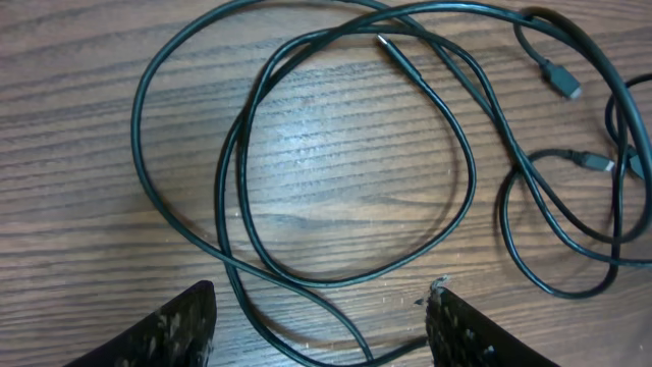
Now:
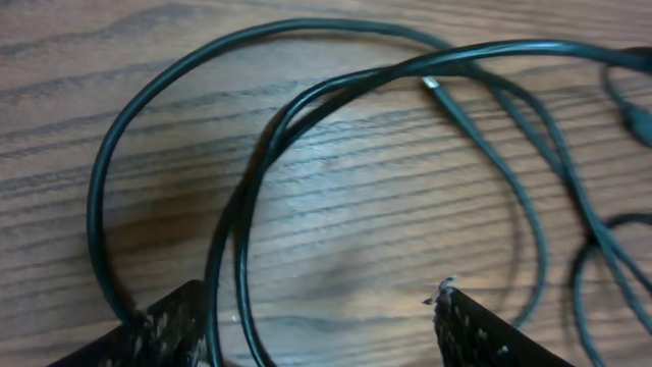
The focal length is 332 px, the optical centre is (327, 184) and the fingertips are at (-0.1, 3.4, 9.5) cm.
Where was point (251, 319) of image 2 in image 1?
[250, 216]
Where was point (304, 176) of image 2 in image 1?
[287, 110]
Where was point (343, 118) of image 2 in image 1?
[317, 67]
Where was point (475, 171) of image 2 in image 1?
[421, 111]
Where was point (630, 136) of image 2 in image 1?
[549, 87]
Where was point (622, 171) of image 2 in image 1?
[543, 115]
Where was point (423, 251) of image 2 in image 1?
[380, 171]
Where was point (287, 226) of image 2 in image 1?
[275, 147]
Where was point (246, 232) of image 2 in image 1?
[245, 149]
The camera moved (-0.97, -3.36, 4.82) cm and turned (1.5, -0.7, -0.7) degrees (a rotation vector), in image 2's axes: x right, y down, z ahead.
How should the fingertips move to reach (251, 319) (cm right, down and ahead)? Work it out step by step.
In image 1: (250, 216)
Lens distortion: small
With the camera's turn undone = (250, 216) rotated by (-1.5, 0.7, 0.7) degrees = (254, 224)
Disparity in y = 224 - 319 = -95 px
Pixels from centre = 224 - 184 = 40 px
Depth = (focal length * move down - pixels from centre * move ahead) / disparity = (332 * (-3.36) - 40 * 4.82) / (-95) = (-1115.52 - 192.8) / (-95) = -1308.32 / (-95) = 13.8 cm
Right of the camera = (x - centre x) * depth / focal length = (251 - 327) * 13.8 / 332 = -3.2 cm
Down from the camera = (y - centre y) * depth / focal length = (319 - 184) * 13.8 / 332 = 5.6 cm
Offset = (right, down, depth) - fingertips = (-3.2, 5.6, 13.8) - (-0.1, 3.4, 9.5) = (-3.1, 2.2, 4.3) cm
Between the fingers? no
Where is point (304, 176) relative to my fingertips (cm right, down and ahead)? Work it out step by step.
In image 1: (287, 110)
Lens distortion: small
With the camera's turn undone = (287, 110) rotated by (-1.5, 0.7, 0.7) degrees = (292, 119)
Disparity in y = 119 - 176 = -57 px
Pixels from centre = 119 - 184 = -65 px
Depth = (focal length * move down - pixels from centre * move ahead) / disparity = (332 * (-3.36) - (-65) * 4.82) / (-57) = (-1115.52 - (-313.3)) / (-57) = -802.22 / (-57) = 14.1 cm
Right of the camera = (x - centre x) * depth / focal length = (304 - 327) * 14.1 / 332 = -1.0 cm
Down from the camera = (y - centre y) * depth / focal length = (176 - 184) * 14.1 / 332 = -0.3 cm
Offset = (right, down, depth) - fingertips = (-1.0, -0.3, 14.1) - (-0.1, 3.4, 9.5) = (-0.9, -3.7, 4.6) cm
Between the fingers? no
